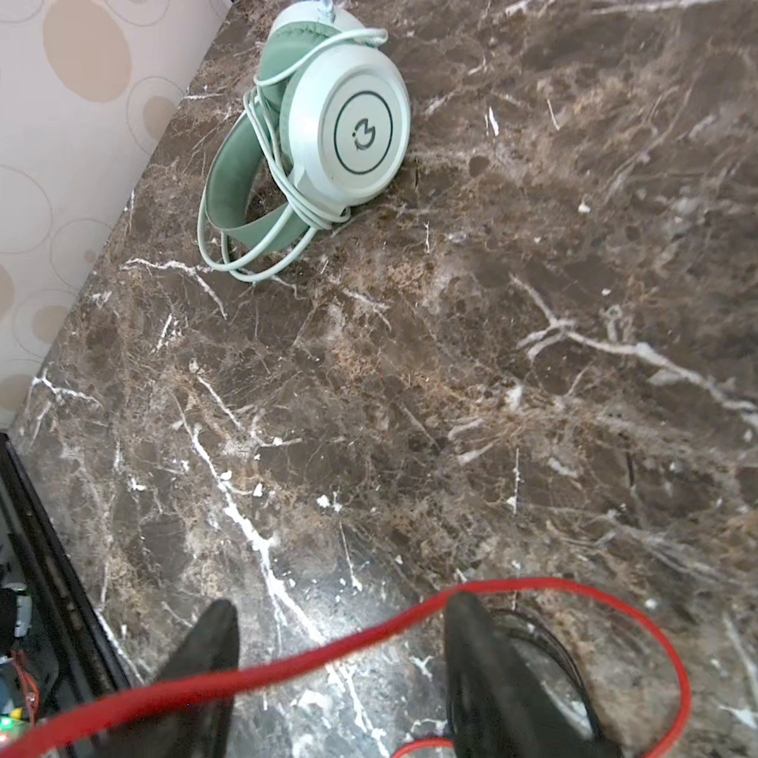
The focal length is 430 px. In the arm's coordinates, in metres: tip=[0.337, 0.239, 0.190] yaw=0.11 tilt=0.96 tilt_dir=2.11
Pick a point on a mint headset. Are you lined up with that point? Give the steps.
Mint headset: pixel (324, 122)
Going straight down, the gripper lands at: (500, 575)
Offset right in the picture ~ -0.063 m
Offset up in the picture ~ 0.271 m
Picture right, in the arm's axes = (cos(yaw), sin(yaw)) = (cos(0.11), sin(0.11)) = (0.994, 0.110)
Picture up, in the arm's axes = (-sin(yaw), cos(yaw)) = (-0.110, 0.994)
Move = offset right * picture right + offset up * picture up = -0.063 * (0.994, 0.110) + 0.271 * (-0.110, 0.994) = (-0.092, 0.262) m
Target = tip + move = (0.337, 0.239) + (-0.092, 0.262) = (0.245, 0.501) m
Length of the move = sqrt((-0.092)**2 + 0.262**2) = 0.278 m
Lined up (within 0.02 m)? 0.278 >= 0.02, so no
